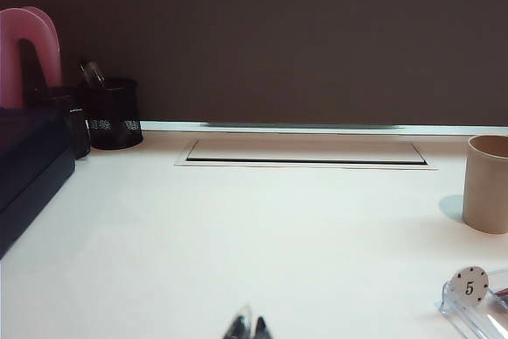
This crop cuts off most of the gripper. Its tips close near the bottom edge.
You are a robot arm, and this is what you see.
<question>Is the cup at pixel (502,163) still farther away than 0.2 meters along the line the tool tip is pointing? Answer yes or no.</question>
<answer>Yes</answer>
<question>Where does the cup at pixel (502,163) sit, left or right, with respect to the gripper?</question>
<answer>Easy: right.</answer>
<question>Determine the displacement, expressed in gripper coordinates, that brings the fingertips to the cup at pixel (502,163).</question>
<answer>The gripper should go 0.220 meters to the right, 0.104 meters down and 0.289 meters forward.</answer>
